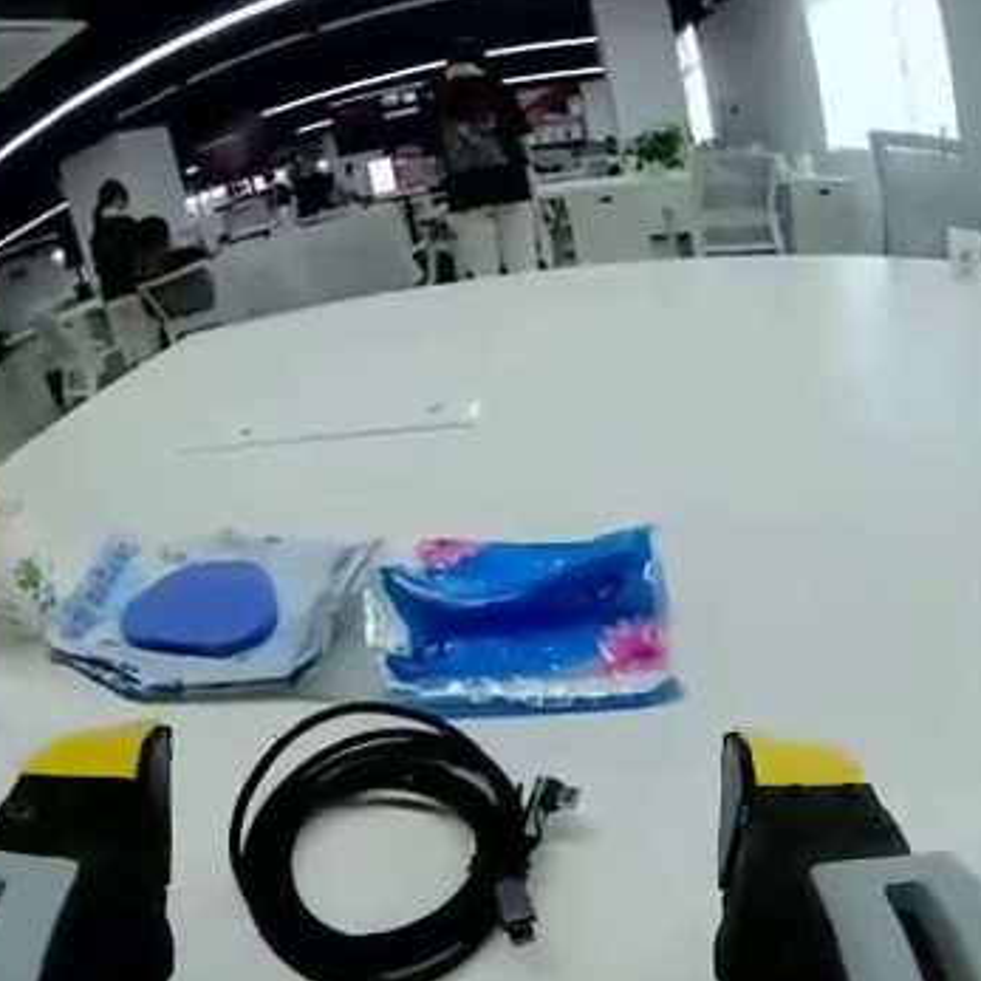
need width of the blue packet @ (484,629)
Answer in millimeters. 135 millimeters
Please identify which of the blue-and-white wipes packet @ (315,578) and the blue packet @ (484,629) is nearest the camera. the blue packet
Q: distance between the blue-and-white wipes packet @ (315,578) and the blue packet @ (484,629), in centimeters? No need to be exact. 11 centimeters
